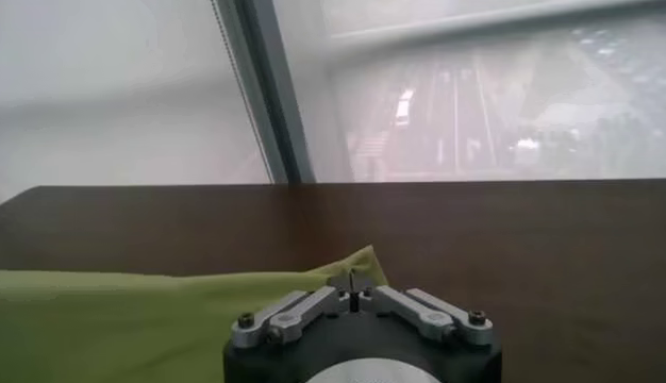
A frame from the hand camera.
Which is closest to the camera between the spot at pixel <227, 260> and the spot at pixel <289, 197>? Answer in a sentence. Between the spot at pixel <289, 197> and the spot at pixel <227, 260>, the nearer to the camera turns out to be the spot at pixel <227, 260>.
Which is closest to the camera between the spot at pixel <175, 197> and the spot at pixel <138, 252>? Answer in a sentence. Between the spot at pixel <138, 252> and the spot at pixel <175, 197>, the nearer to the camera turns out to be the spot at pixel <138, 252>.
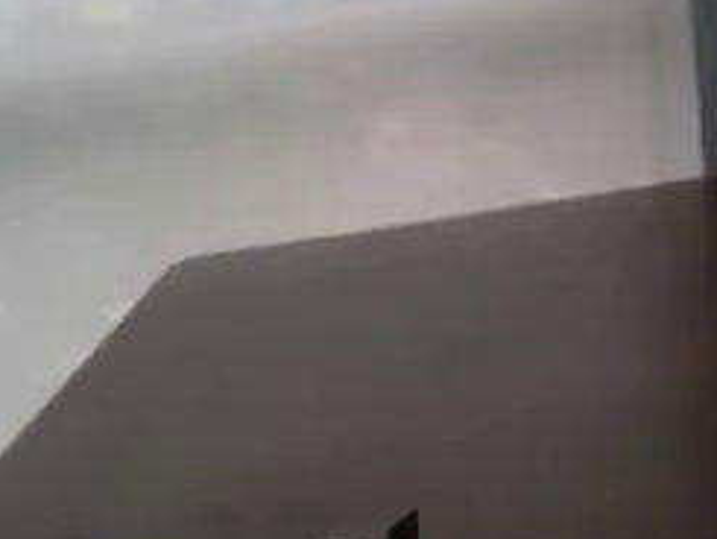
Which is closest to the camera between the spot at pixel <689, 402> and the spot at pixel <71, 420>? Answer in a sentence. Between the spot at pixel <71, 420> and the spot at pixel <689, 402>, the nearer to the camera turns out to be the spot at pixel <689, 402>.
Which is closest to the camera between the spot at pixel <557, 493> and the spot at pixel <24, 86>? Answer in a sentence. Between the spot at pixel <24, 86> and the spot at pixel <557, 493>, the nearer to the camera turns out to be the spot at pixel <557, 493>.
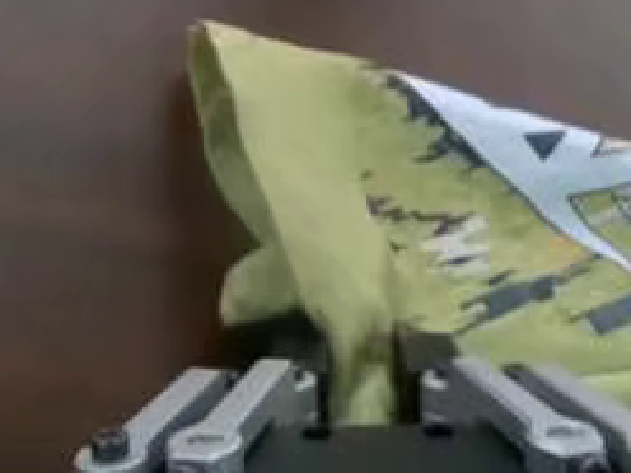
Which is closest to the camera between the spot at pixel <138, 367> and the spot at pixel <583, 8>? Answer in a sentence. Between the spot at pixel <583, 8> and the spot at pixel <138, 367>, the nearer to the camera turns out to be the spot at pixel <138, 367>.
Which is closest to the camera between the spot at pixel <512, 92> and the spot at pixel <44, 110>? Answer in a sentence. Between the spot at pixel <44, 110> and the spot at pixel <512, 92>, the nearer to the camera turns out to be the spot at pixel <44, 110>.
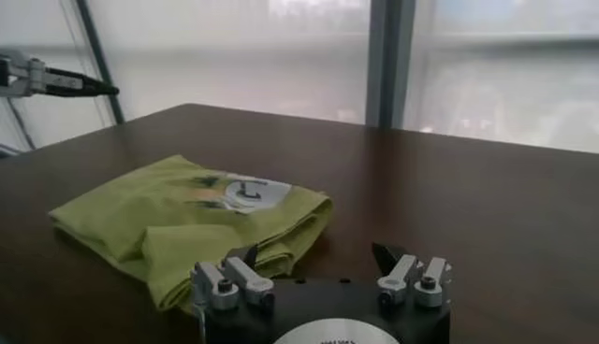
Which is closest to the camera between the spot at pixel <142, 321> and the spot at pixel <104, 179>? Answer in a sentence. Between the spot at pixel <104, 179> and the spot at pixel <142, 321>, the nearer to the camera turns out to be the spot at pixel <142, 321>.
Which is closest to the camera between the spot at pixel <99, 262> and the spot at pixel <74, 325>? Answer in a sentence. Between the spot at pixel <74, 325> and the spot at pixel <99, 262>, the nearer to the camera turns out to be the spot at pixel <74, 325>.
